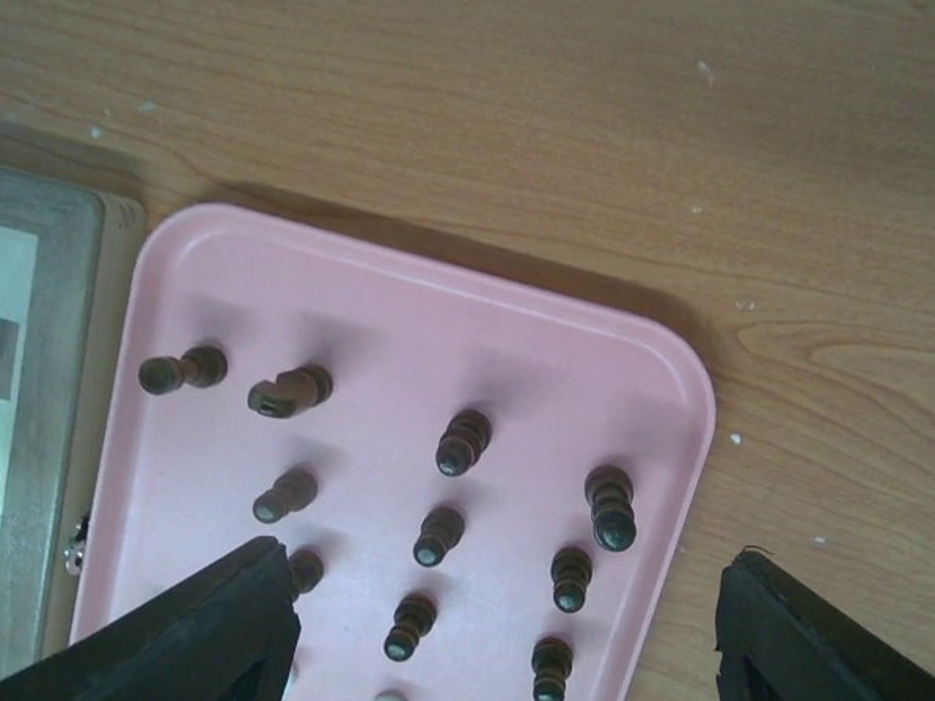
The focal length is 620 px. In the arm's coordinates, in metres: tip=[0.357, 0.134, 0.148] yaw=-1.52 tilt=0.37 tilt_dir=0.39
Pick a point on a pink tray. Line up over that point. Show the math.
Pink tray: pixel (585, 385)
Spot straight below the gripper: (559, 418)
Error right in the picture ≈ 0.009 m
Error up in the picture ≈ 0.013 m
Picture right, in the arm's axes = (cos(yaw), sin(yaw)) = (cos(-1.52), sin(-1.52)) = (0.051, -0.999)
Picture up, in the arm's axes = (-sin(yaw), cos(yaw)) = (0.999, 0.051)
Move = error right * picture right + error up * picture up = 0.009 * (0.051, -0.999) + 0.013 * (0.999, 0.051) = (0.013, -0.008) m
New position = tip + move = (0.357, 0.134) + (0.013, -0.008) = (0.370, 0.126) m
Distance to move = sqrt(0.013^2 + (-0.008)^2) = 0.015 m
Already lined up (within 0.02 m)? 0.015 < 0.02, so yes
